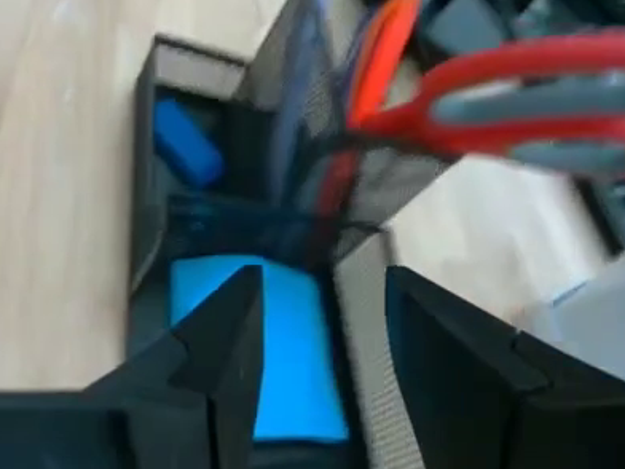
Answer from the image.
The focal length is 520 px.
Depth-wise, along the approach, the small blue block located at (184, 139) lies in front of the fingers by 15.7 cm.
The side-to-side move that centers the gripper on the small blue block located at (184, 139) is 5.5 cm to the left.
